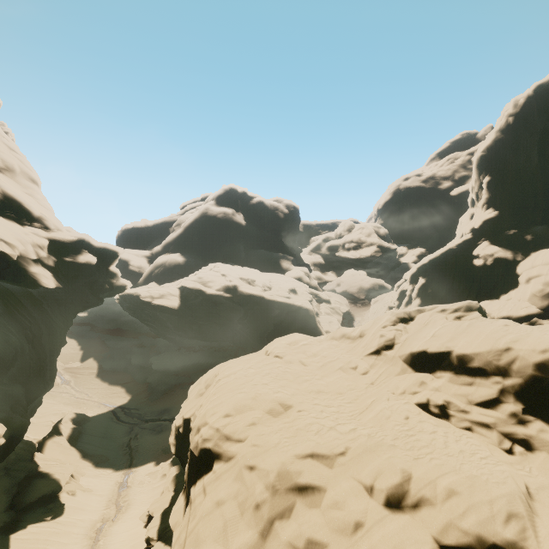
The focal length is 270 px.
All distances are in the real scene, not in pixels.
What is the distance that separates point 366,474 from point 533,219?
47.7m

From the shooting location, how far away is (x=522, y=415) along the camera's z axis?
1172 centimetres

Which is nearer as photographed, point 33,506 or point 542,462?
point 542,462

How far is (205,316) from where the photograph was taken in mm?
44969

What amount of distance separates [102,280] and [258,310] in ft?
78.4

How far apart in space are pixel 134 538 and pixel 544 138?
197 ft

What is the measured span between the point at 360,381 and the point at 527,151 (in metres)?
45.2

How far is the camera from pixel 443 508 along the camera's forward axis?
885 centimetres

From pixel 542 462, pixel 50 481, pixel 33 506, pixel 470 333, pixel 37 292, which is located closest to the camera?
pixel 542 462

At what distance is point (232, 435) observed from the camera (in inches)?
491

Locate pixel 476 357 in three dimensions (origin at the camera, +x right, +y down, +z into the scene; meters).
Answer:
(10.23, 4.19, 13.90)

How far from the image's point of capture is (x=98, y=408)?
40281 mm

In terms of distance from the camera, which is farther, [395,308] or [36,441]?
[395,308]

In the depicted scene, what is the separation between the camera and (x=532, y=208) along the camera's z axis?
1565 inches

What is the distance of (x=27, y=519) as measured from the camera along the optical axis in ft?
59.0

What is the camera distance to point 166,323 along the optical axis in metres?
46.7

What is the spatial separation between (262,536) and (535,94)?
56.5 meters

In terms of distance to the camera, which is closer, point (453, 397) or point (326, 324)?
point (453, 397)

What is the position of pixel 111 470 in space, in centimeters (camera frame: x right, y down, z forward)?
(-1631, 1956, 2739)

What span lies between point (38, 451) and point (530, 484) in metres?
37.1

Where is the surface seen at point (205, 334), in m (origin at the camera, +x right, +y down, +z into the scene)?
(-12.00, 10.51, 47.72)

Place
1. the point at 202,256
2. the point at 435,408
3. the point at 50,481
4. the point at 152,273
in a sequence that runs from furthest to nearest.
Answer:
the point at 202,256 > the point at 152,273 > the point at 50,481 > the point at 435,408

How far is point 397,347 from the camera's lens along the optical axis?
17906mm
